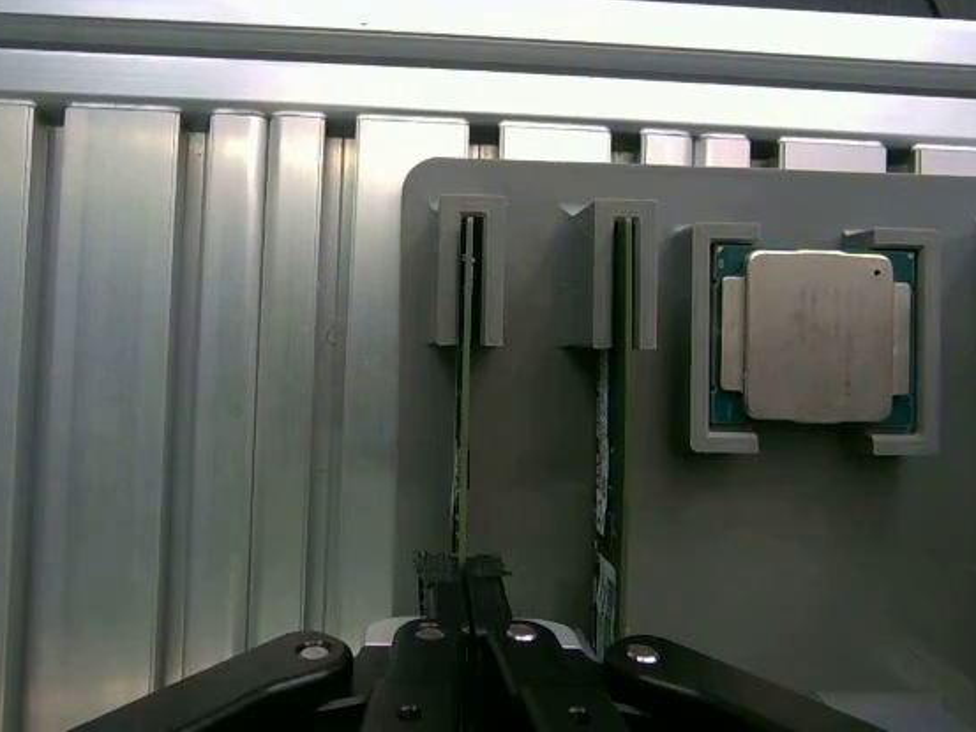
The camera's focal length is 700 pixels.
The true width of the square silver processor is 39 mm.
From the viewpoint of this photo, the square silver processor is 173 mm away.
